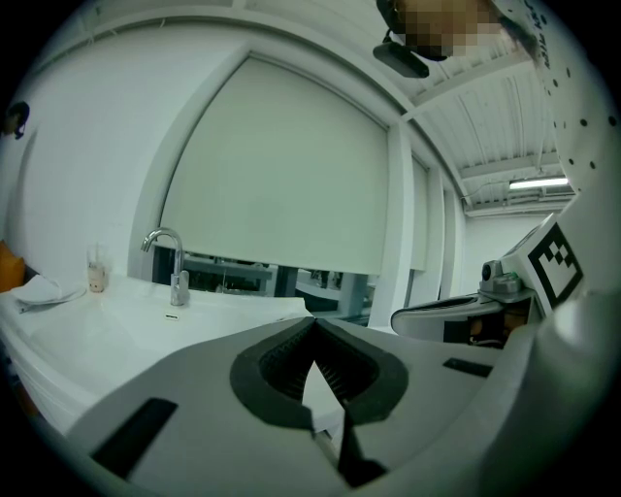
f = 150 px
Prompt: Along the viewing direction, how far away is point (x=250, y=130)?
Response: about 695 millimeters

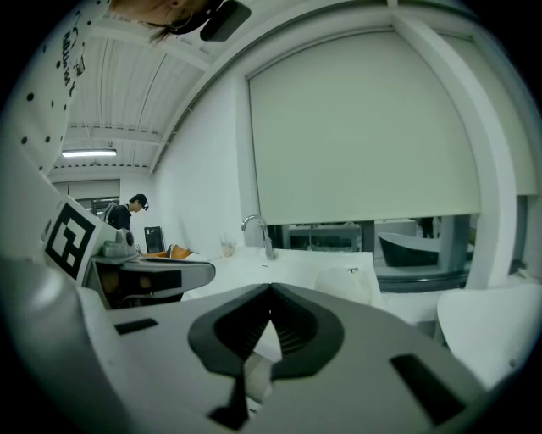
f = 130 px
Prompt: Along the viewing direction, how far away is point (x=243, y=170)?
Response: about 922 millimeters

